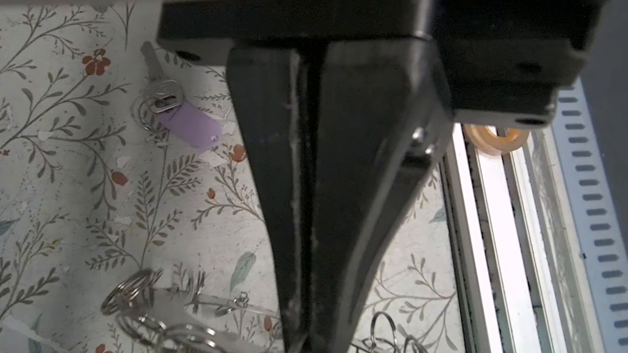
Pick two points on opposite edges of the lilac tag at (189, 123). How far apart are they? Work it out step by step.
Physical size ≈ 4.0 cm
Edges: (170, 110), (218, 143)
Apparent size = √((218 - 170)² + (143 - 110)²) = 58 px
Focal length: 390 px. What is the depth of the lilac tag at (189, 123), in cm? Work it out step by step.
Distance from the camera = focal length · physical size / apparent size = 390 · 4.0 / 58 = 26.9 cm
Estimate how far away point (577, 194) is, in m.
0.305
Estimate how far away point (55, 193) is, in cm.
24.7
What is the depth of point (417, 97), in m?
0.076
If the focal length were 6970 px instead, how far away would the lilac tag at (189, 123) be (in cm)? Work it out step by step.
Distance from the camera = focal length · physical size / apparent size = 6970 · 4.0 / 58 = 480.7 cm
